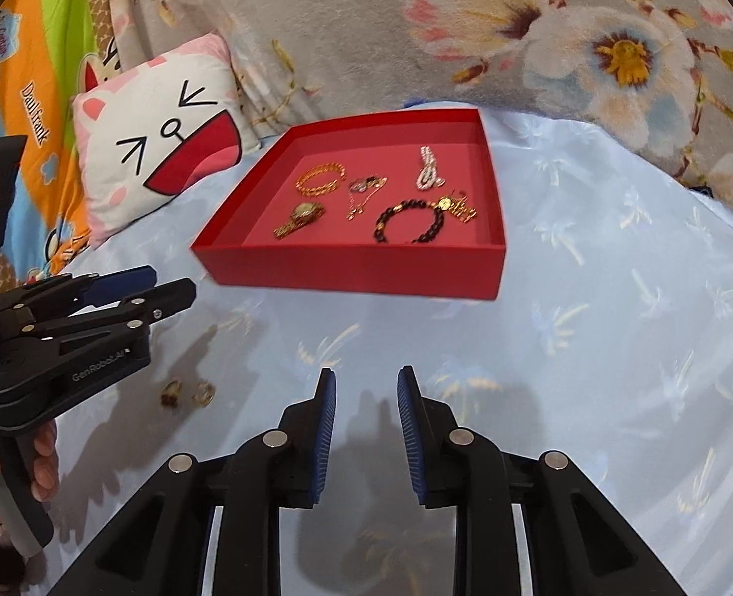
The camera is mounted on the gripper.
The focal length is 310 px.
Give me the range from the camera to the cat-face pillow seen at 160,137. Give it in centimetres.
39.0
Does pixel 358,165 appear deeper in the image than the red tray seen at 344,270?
yes
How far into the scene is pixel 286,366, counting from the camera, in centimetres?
19.7
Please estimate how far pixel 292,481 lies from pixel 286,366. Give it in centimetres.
13.5
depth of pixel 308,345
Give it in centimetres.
20.7
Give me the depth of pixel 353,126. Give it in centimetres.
35.7
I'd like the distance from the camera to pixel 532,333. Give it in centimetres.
18.3
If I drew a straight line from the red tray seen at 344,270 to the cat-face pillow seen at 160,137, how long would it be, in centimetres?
44.5
